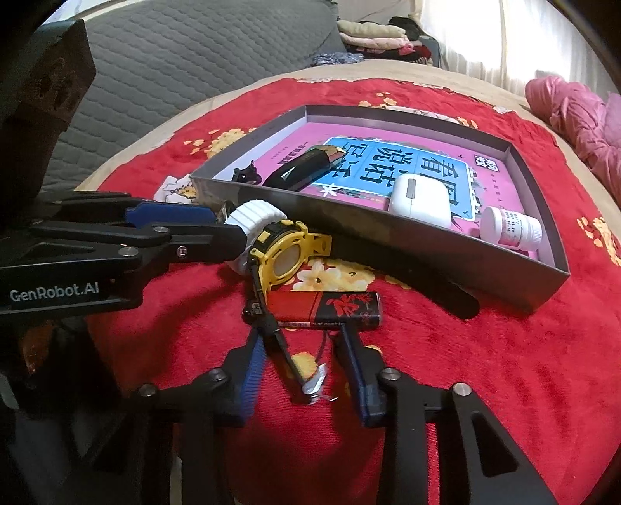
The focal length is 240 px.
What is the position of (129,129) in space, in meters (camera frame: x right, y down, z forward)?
(-0.517, -0.401, 0.473)

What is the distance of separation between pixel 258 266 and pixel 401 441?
0.109m

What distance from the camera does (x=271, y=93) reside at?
50.2 centimetres

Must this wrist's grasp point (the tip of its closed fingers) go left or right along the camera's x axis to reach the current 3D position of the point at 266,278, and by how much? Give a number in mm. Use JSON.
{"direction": "left", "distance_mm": 23}

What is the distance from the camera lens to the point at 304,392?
0.324 feet

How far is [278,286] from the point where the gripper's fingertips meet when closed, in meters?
0.038

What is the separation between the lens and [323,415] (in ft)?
0.310

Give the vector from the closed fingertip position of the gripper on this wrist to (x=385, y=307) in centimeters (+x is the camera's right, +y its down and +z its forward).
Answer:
(4.5, -1.2, 0.4)

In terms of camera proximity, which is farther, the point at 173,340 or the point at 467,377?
the point at 173,340

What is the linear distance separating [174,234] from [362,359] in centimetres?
9.4

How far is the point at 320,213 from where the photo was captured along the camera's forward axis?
14.5 centimetres

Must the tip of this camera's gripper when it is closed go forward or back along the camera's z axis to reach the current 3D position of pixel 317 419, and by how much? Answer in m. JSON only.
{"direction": "back", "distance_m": 0.036}

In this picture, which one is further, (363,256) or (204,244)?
(363,256)

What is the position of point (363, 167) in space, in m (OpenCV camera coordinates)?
(0.054, -0.094, 0.210)

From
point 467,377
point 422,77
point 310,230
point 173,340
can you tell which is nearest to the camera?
point 467,377

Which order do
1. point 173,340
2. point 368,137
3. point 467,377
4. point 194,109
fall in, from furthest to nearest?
point 194,109 → point 368,137 → point 173,340 → point 467,377

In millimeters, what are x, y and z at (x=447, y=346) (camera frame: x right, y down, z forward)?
(77, 44, 109)

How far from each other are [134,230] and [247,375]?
66 mm

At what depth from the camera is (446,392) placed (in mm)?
66

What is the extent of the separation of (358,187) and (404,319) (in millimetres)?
115

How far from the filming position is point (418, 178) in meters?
0.155

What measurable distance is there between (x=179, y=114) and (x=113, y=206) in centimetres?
70.8

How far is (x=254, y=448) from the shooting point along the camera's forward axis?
8.7cm

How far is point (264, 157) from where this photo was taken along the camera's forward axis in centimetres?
25.1

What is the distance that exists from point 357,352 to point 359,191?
0.447 ft

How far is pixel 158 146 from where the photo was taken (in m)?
0.359

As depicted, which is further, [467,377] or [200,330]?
[200,330]
